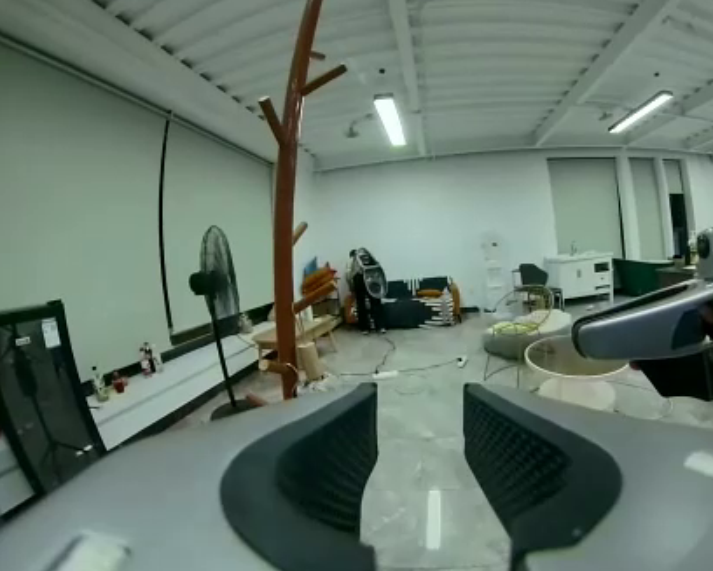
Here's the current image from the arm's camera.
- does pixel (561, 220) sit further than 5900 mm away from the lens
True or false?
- False.
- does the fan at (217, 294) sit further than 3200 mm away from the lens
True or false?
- False.
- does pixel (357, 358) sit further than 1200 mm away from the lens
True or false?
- True.
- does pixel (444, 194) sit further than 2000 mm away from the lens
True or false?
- True.
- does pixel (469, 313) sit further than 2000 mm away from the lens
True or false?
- True.
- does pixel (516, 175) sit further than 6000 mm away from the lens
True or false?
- False.
